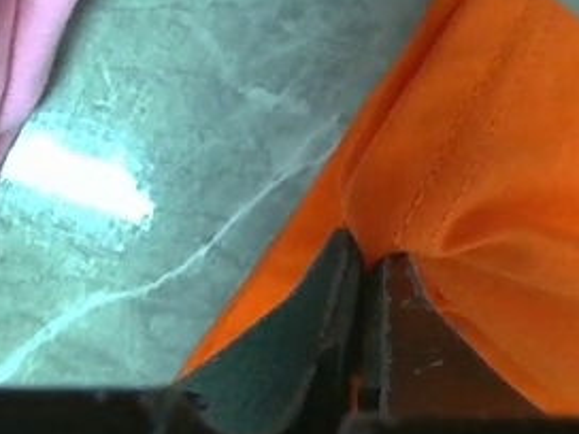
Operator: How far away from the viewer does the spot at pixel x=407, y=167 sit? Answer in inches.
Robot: 7.0 in.
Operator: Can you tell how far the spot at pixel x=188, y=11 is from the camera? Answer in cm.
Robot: Approximately 17.4 cm.
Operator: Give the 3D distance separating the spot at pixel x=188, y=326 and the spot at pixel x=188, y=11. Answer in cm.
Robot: About 7.2 cm apart.
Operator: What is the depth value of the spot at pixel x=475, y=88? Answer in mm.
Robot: About 174 mm from the camera.
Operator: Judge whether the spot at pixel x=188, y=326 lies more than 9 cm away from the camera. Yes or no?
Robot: Yes.
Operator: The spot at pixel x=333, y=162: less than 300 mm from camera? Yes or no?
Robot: Yes.
